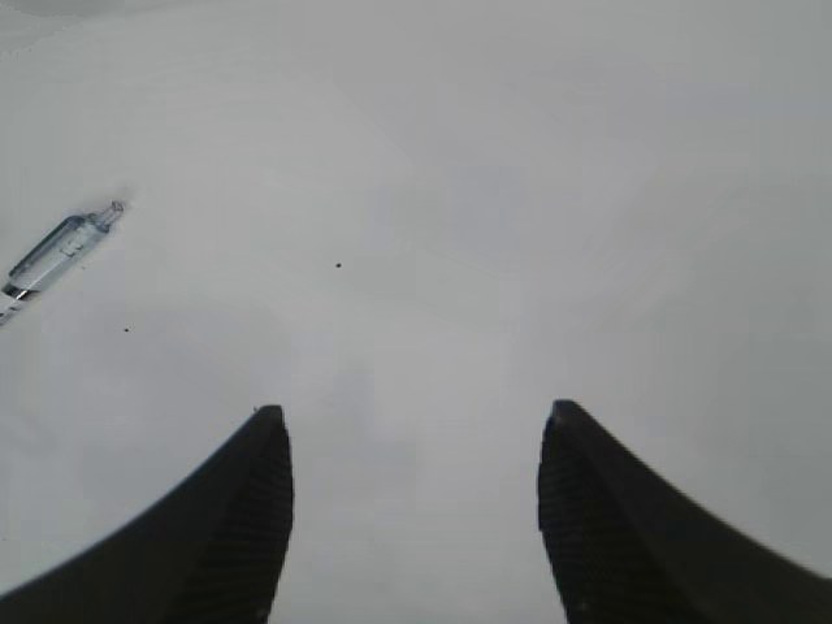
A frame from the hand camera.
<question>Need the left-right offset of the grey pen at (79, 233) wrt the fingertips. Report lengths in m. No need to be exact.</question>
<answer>Roughly 0.14 m to the left.</answer>
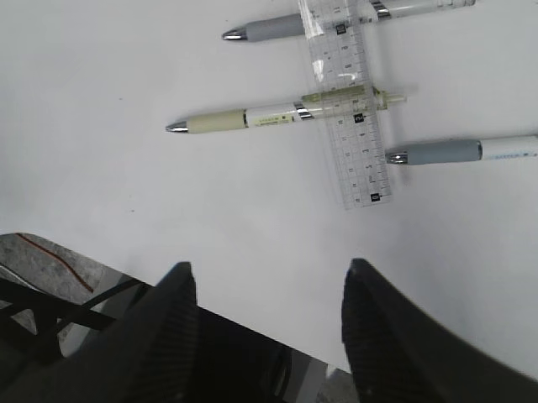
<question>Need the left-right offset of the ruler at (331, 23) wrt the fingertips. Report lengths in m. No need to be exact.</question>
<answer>Roughly 0.04 m to the right.</answer>
